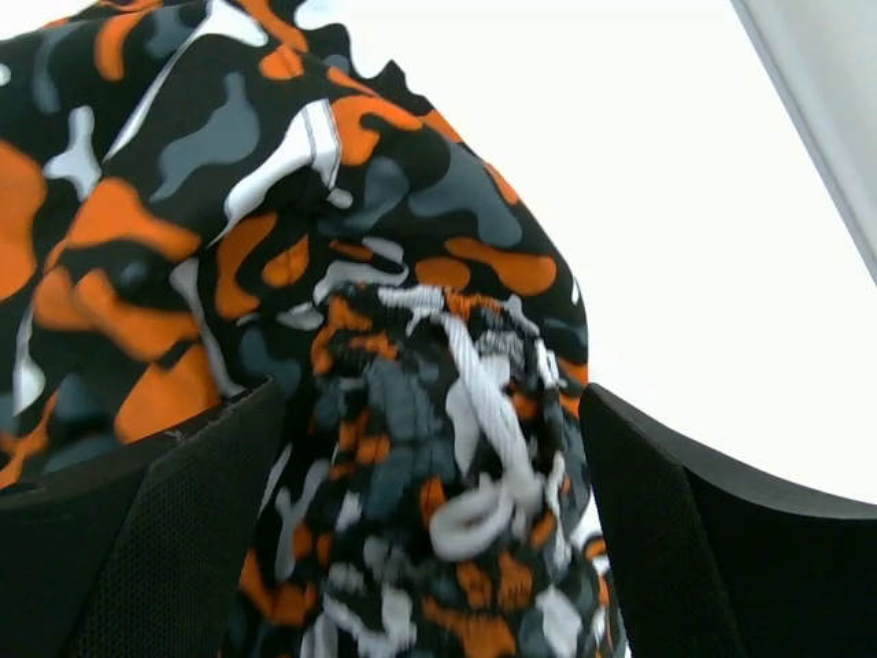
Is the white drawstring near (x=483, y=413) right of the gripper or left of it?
To grasp the white drawstring near (x=483, y=413), the jaws have to slide right.
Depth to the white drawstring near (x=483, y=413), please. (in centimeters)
The camera sees the white drawstring near (x=483, y=413) at a depth of 16.5cm.
